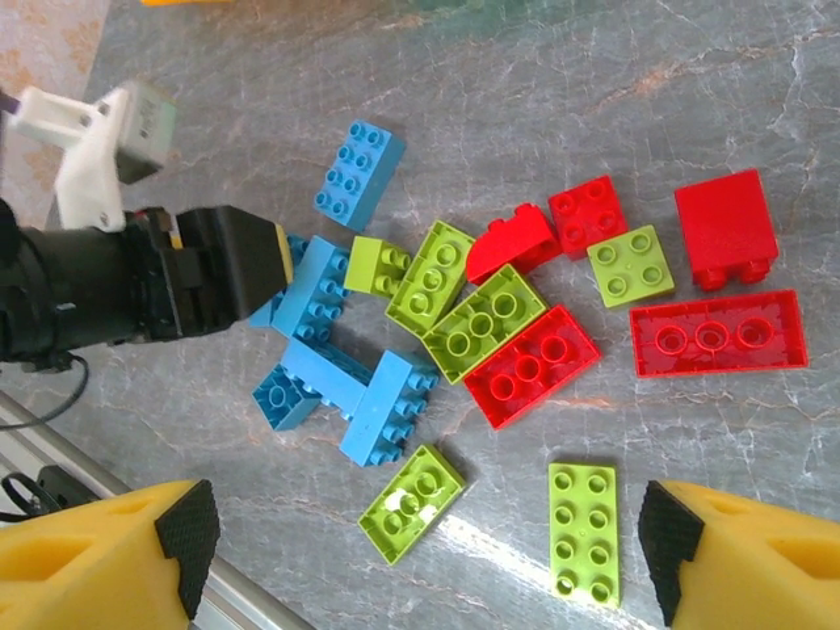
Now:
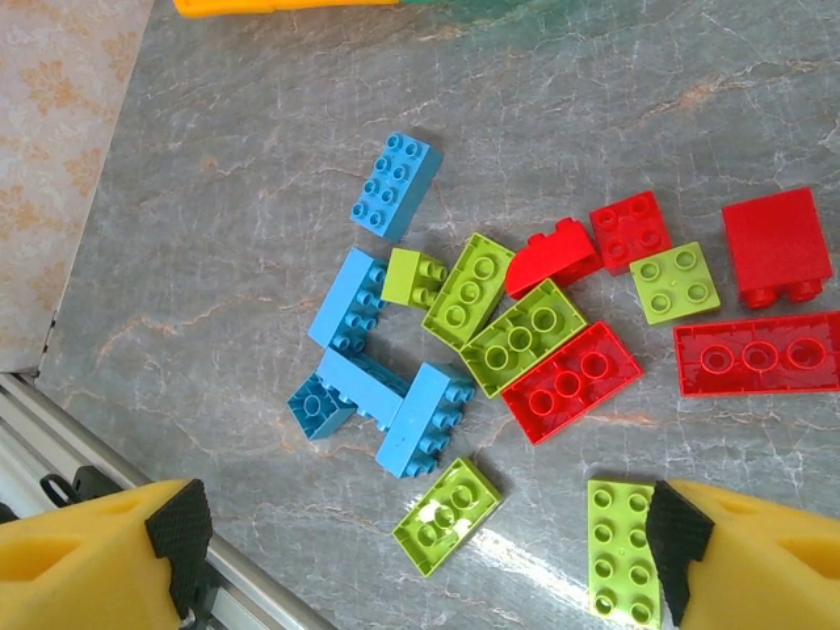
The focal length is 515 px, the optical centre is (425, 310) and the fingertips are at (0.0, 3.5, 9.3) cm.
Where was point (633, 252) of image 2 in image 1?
[590, 236]
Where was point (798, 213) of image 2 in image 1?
[746, 195]
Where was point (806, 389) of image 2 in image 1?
[756, 367]
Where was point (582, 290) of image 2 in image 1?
[542, 276]
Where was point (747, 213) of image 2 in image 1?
[698, 195]
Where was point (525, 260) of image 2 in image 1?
[485, 246]
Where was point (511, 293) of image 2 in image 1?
[471, 279]
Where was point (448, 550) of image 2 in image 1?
[413, 537]
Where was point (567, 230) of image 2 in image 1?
[526, 215]
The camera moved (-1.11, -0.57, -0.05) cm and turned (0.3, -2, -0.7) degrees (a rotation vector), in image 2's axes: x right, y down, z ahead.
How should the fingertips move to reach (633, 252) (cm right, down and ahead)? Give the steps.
In image 1: (590, 236)
Lens distortion: small
Without the rotation = (590, 236) rotated by (-0.3, 2, 0.7) degrees = (611, 240)
Disparity in x = 611 - 633 = -22 px
Pixels from centre = 611 - 425 = 186 px
Depth = (focal length * move right - pixels from centre * move ahead) / disparity = (515 * (-1.11) - 186 * (-0.05)) / (-22) = (-571.65 - (-9.3)) / (-22) = -562.35 / (-22) = 25.6 cm
Right of the camera = (x - centre x) * depth / focal length = (633 - 425) * 25.6 / 515 = 10.3 cm
Down from the camera = (y - centre y) * depth / focal length = (252 - 310) * 25.6 / 515 = -2.9 cm
Offset = (right, down, depth) - fingertips = (10.3, -2.9, 25.6) - (0.0, 3.5, 9.3) = (10.3, -6.4, 16.3) cm
If I closed now, would that point be between the fingertips? no
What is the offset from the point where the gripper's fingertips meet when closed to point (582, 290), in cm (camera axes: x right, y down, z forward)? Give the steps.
In image 1: (542, 276)
Lens distortion: small
Without the rotation = (542, 276) rotated by (-0.3, 2, 0.7) degrees = (561, 280)
Disparity in x = 561 - 582 = -21 px
Pixels from centre = 561 - 425 = 136 px
Depth = (focal length * move right - pixels from centre * move ahead) / disparity = (515 * (-1.11) - 136 * (-0.05)) / (-21) = (-571.65 - (-6.8)) / (-21) = -564.85 / (-21) = 26.9 cm
Right of the camera = (x - centre x) * depth / focal length = (582 - 425) * 26.9 / 515 = 8.2 cm
Down from the camera = (y - centre y) * depth / focal length = (290 - 310) * 26.9 / 515 = -1.0 cm
Offset = (right, down, depth) - fingertips = (8.2, -1.0, 26.9) - (0.0, 3.5, 9.3) = (8.2, -4.5, 17.6) cm
If I closed now, would that point be between the fingertips? no
